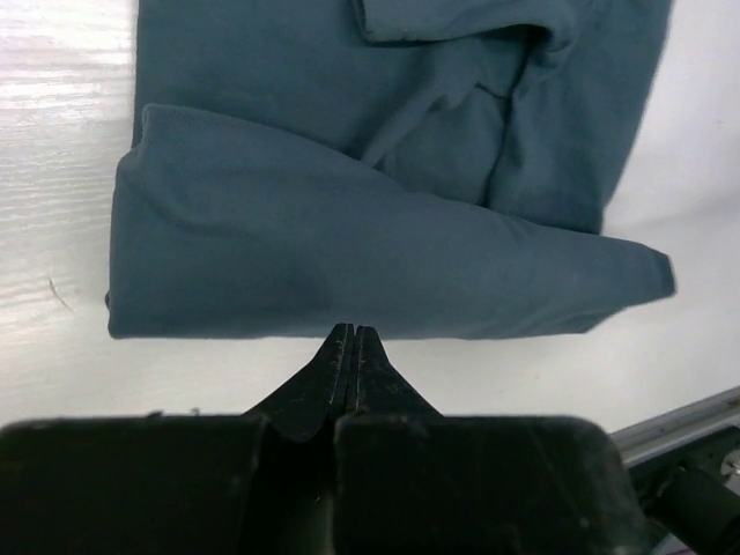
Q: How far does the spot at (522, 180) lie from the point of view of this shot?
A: 23.3 centimetres
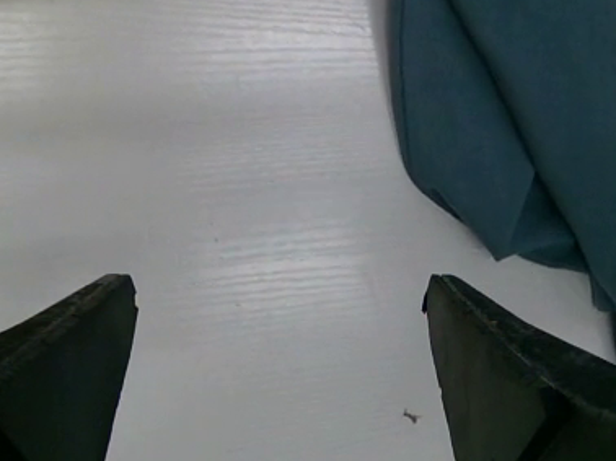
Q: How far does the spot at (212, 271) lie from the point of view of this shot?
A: 30.7 centimetres
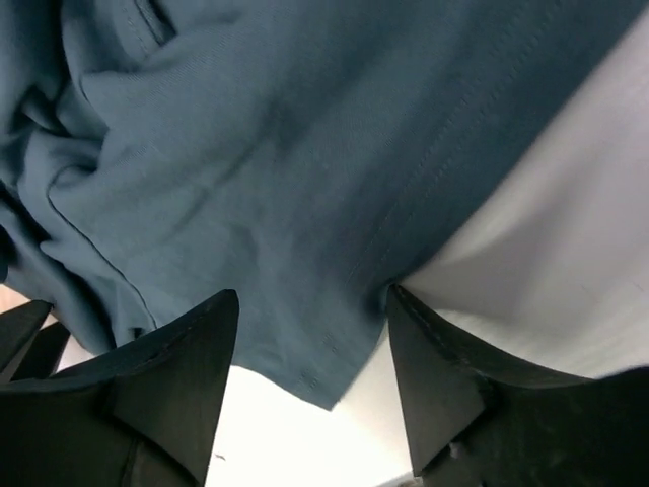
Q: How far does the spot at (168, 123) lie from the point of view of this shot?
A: 13.7 centimetres
